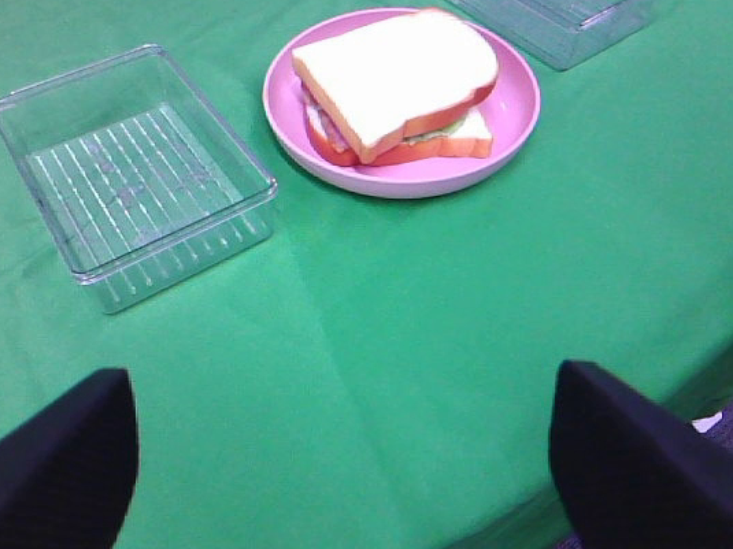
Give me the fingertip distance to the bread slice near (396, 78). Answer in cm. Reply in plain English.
The bread slice near (396, 78) lies roughly 40.6cm from the fingertips.
